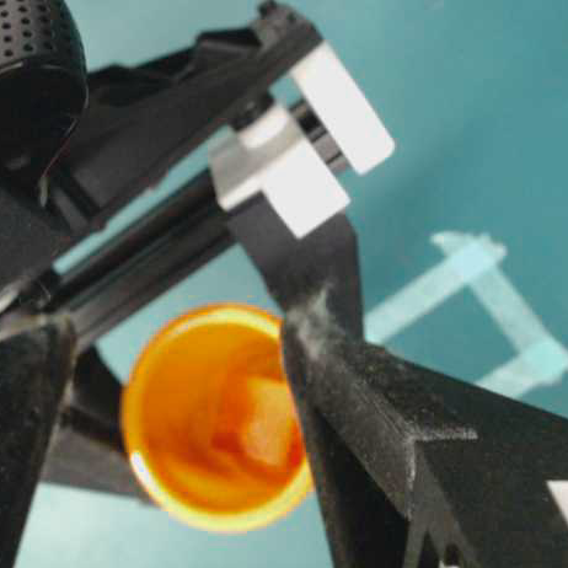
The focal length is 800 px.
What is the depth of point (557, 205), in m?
0.266
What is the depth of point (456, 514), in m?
0.080
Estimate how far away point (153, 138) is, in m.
0.161
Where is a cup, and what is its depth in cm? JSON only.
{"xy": [207, 419], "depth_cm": 22.4}
